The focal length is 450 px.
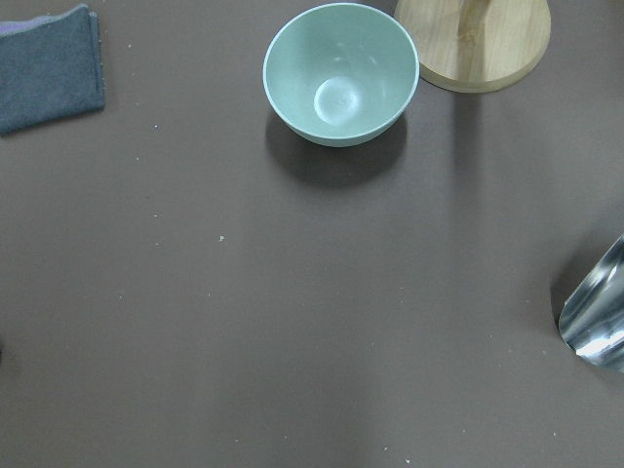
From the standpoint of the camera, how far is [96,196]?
44.2 centimetres

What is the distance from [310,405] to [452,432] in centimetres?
11.7

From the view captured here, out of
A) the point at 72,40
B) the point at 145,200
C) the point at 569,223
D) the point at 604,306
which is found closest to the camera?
the point at 604,306

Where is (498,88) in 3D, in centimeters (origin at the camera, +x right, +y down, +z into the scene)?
(17.6, -13.7, 42.8)

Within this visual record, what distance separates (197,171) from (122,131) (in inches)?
3.66

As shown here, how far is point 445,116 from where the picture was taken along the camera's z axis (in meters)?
0.43

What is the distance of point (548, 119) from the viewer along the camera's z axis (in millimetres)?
419

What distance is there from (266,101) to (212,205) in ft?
0.39

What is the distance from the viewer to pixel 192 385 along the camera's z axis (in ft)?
1.28

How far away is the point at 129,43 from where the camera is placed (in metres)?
0.48

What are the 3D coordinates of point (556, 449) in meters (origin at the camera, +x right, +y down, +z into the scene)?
(0.192, 0.172, 0.354)

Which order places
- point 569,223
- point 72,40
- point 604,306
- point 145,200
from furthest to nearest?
point 72,40, point 145,200, point 569,223, point 604,306

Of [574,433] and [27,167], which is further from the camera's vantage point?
[27,167]

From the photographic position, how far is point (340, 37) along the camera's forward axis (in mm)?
421

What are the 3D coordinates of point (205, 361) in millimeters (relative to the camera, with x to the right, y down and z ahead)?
(-95, 113, 396)

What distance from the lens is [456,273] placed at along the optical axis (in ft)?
1.29

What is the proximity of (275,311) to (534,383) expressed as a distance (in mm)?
223

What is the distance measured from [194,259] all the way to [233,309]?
6.0cm

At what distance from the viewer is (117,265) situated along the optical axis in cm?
42.4

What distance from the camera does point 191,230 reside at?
42.5 cm

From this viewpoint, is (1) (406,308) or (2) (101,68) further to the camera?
(2) (101,68)

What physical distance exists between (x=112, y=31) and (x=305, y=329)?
0.38 m

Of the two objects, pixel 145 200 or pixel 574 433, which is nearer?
pixel 574 433
